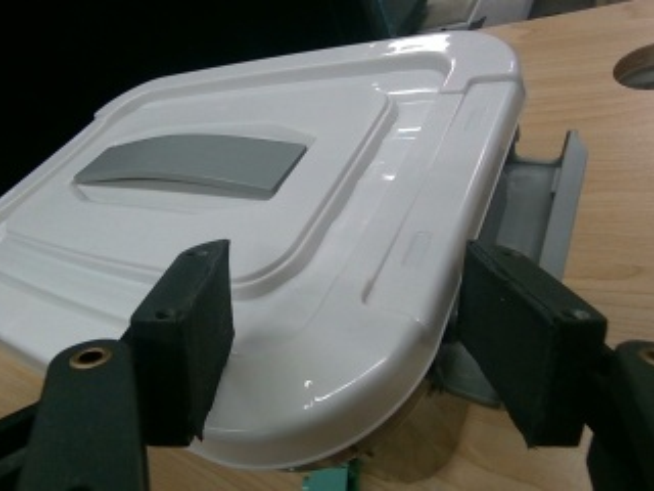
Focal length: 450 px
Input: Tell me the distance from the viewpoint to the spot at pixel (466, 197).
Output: 109 millimetres
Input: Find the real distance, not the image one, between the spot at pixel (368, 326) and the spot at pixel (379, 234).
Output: 29 millimetres
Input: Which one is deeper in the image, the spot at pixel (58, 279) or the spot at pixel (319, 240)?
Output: the spot at pixel (58, 279)
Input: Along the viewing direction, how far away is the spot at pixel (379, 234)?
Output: 112 millimetres
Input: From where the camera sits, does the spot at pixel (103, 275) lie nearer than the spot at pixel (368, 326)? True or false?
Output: false
